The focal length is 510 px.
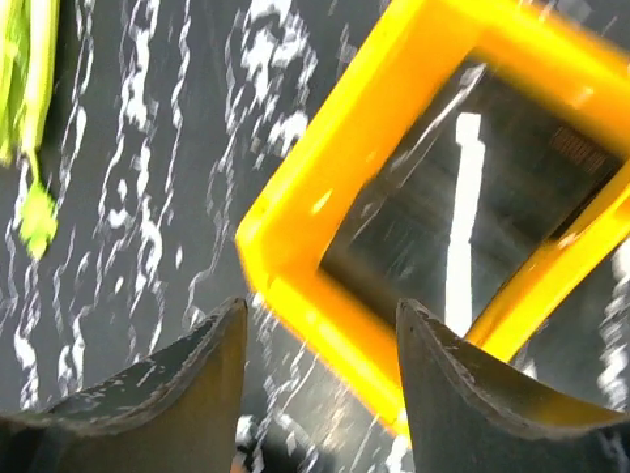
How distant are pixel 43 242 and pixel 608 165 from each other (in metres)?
0.388

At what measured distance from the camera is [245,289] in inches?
12.72

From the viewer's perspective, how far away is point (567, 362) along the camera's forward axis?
0.242 metres

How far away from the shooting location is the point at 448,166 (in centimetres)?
26.5

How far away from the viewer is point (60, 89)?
39.4 cm

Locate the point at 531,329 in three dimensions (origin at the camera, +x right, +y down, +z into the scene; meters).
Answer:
(0.077, 0.033, 0.178)

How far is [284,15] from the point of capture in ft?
1.010

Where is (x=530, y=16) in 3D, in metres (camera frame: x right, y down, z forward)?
(0.075, -0.077, 0.176)

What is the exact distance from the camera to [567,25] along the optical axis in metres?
0.240

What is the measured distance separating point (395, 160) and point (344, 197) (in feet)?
0.118

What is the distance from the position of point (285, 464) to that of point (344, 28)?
0.262 m

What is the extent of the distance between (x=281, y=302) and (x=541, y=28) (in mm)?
167

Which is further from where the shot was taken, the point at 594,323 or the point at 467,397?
the point at 594,323

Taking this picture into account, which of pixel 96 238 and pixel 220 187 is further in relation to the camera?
pixel 96 238

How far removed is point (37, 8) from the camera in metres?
0.377

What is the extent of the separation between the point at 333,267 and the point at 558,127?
0.137m

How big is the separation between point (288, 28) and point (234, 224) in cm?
12.3

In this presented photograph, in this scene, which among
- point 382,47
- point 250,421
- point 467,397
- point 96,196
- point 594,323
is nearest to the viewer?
point 467,397

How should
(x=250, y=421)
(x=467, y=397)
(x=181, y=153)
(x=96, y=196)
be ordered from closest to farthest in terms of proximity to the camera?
1. (x=467, y=397)
2. (x=250, y=421)
3. (x=181, y=153)
4. (x=96, y=196)

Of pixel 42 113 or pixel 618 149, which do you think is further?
pixel 42 113

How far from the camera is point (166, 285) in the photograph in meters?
0.351

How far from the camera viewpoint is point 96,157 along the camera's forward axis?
1.242 ft

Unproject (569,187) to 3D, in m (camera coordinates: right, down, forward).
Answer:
(0.119, -0.023, 0.235)
